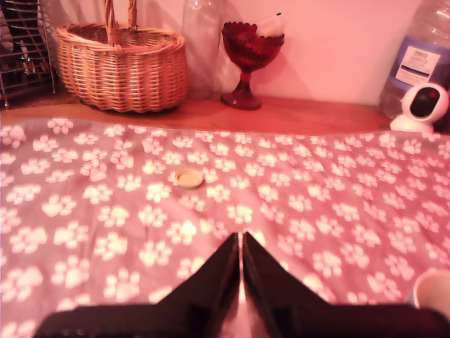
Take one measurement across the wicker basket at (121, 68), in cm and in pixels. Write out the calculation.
Physical span ≈ 21.1 cm
Edge pixels: (59, 59), (185, 52)
Apparent span = √((185 − 59)² + (59 − 52)²) = 126 px
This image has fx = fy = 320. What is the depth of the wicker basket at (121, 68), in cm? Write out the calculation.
Distance = focal length × physical span / apparent span = 320 × 21.1 / 126 = 53.6 cm
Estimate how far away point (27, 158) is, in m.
0.41
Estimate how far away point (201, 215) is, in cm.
37.1
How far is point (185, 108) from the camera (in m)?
0.63
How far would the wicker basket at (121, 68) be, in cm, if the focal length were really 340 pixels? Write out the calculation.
Distance = focal length × physical span / apparent span = 340 × 21.1 / 126 = 56.9 cm
